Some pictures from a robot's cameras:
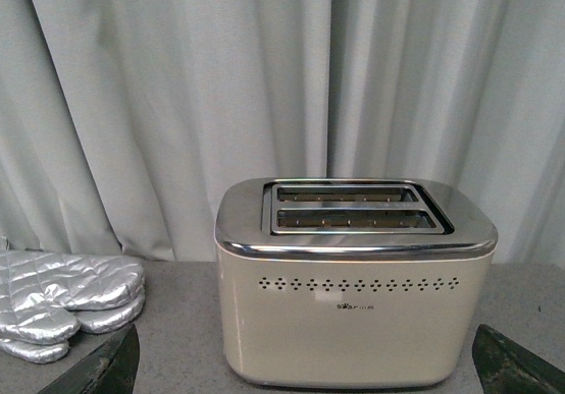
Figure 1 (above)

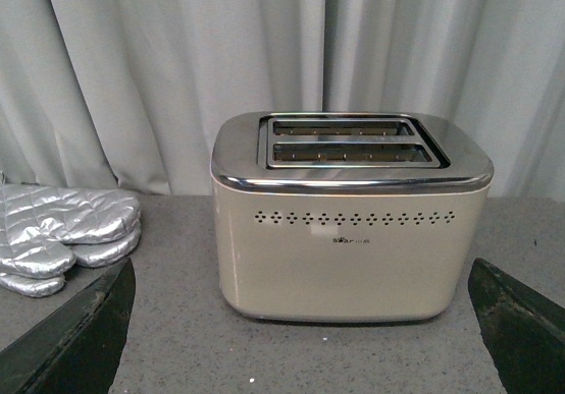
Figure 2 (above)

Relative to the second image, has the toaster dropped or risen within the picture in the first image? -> Dropped.
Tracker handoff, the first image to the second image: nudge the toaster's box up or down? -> Up.
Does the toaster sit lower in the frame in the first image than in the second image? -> Yes.
